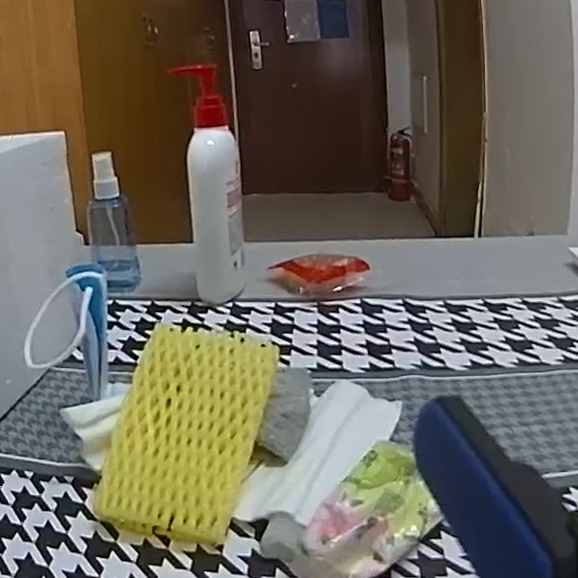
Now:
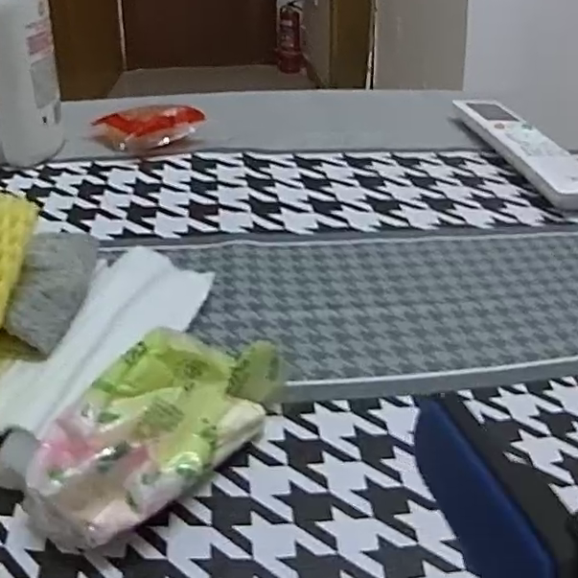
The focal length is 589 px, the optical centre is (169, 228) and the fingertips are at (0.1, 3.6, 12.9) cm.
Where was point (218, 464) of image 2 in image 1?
[424, 535]
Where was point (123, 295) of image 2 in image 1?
[338, 417]
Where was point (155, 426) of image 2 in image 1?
[385, 508]
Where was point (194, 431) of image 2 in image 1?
[413, 511]
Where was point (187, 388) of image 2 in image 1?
[406, 482]
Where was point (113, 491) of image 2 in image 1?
[364, 551]
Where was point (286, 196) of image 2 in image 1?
[442, 338]
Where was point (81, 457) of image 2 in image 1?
[343, 529]
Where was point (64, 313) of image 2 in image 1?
[299, 431]
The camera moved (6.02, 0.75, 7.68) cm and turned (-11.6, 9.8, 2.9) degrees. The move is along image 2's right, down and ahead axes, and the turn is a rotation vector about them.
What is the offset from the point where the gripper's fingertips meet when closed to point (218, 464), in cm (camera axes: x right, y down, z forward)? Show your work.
Match in image 1: (424, 535)
Lens distortion: too large to triangulate
Estimated depth ≈ 17.1 cm
Right of the camera ≈ 1.5 cm
Down from the camera ≈ 7.3 cm
From the fingertips = (right, down, depth) - fingertips = (1.5, 7.3, 17.1) - (0.1, 3.6, 12.9) = (1.4, 3.7, 4.2) cm
Would closing now pinch that exact spot? no
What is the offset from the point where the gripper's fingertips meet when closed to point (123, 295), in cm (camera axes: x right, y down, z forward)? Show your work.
Match in image 1: (338, 417)
Lens distortion: too large to triangulate
Estimated depth ≈ 24.3 cm
Right of the camera = (x - centre x) × depth / focal length = (123 - 169) × 24.3 / 589 = -1.9 cm
Down from the camera = (y - centre y) × depth / focal length = (295 - 228) × 24.3 / 589 = 2.8 cm
From the fingertips = (right, down, depth) - fingertips = (-1.9, 2.8, 24.3) - (0.1, 3.6, 12.9) = (-2.0, -0.8, 11.4) cm
Would closing now pinch that exact spot? no
